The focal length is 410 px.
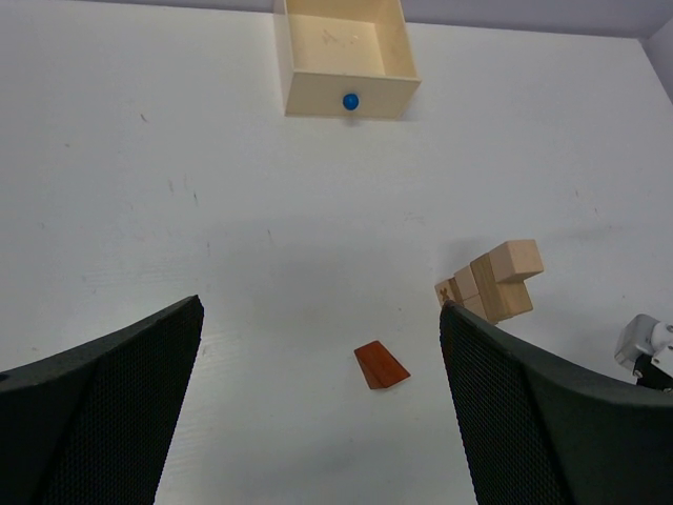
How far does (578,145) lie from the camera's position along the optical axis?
1.997 ft

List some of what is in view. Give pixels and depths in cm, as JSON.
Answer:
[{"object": "reddish-brown block", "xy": [381, 365], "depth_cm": 40.2}, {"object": "tower", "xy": [493, 282], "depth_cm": 37.3}, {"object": "box", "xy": [345, 58], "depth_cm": 54.3}]

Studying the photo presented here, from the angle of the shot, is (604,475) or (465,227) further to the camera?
(465,227)

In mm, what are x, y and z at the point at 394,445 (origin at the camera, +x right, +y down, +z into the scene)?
(59, 187, 403)

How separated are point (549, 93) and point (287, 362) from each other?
0.567 meters

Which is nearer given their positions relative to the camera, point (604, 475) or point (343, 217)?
point (604, 475)

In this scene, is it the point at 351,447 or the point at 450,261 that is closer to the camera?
the point at 351,447

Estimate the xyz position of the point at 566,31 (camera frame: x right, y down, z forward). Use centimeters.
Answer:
(39.6, -38.4, 69.7)

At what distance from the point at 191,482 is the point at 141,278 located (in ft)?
0.622

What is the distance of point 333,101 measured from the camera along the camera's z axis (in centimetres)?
48.4

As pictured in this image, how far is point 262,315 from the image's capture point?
1.353 ft

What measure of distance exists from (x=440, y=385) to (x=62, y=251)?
398mm

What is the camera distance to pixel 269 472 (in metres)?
0.368

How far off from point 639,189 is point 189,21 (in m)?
0.675

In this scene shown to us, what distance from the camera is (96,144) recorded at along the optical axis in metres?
0.426

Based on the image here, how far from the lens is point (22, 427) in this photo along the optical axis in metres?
0.065

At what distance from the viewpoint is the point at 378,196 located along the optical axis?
492 mm

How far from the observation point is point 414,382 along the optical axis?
0.429 metres
